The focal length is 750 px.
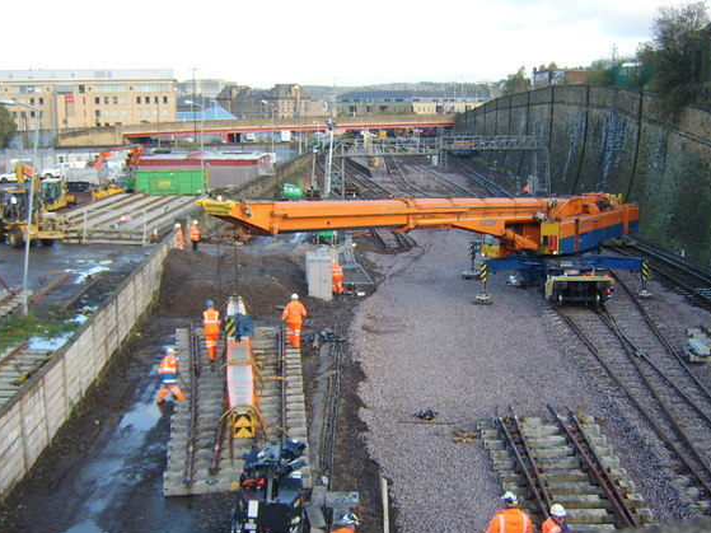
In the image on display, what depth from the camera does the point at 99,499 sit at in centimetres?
1071

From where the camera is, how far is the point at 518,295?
21.5 metres

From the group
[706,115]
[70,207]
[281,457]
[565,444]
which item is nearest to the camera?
[281,457]

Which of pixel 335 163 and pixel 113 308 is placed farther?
pixel 335 163

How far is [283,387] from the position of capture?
13873 millimetres

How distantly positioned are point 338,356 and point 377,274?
8.87m

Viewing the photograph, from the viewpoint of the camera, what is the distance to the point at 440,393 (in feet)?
46.0

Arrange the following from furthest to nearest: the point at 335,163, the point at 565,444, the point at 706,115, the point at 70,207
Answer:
1. the point at 335,163
2. the point at 70,207
3. the point at 706,115
4. the point at 565,444

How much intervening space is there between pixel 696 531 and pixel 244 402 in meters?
9.95

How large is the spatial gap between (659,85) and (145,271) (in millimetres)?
22915

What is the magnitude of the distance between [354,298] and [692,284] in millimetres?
10117

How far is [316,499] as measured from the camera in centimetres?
1001

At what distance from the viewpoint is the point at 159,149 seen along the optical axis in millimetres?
63444

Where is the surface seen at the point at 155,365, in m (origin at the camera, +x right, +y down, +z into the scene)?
(-4.37, 2.17, 16.50)

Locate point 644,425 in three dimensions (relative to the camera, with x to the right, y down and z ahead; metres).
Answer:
(4.84, 2.66, 12.41)

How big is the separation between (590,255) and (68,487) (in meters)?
16.2

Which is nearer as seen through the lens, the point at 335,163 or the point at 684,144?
the point at 684,144

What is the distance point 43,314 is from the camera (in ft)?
62.5

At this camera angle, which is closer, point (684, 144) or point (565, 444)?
point (565, 444)

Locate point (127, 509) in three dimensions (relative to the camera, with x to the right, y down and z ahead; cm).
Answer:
(-314, 336, 1040)

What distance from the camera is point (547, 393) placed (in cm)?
1393

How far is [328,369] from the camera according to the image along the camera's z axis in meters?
15.6

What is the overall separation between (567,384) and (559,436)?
259 cm
